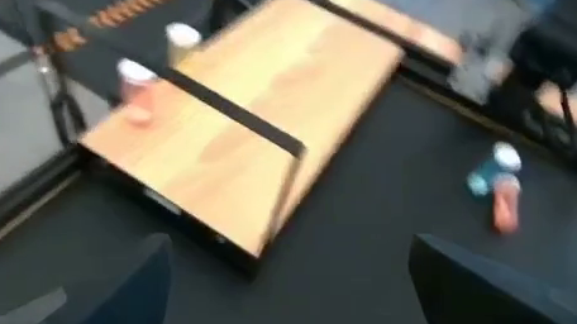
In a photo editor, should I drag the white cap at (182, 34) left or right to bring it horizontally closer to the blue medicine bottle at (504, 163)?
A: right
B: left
A: right
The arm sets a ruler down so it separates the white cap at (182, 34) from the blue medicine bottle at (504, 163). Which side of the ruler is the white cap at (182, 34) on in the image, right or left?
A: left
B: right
A: left
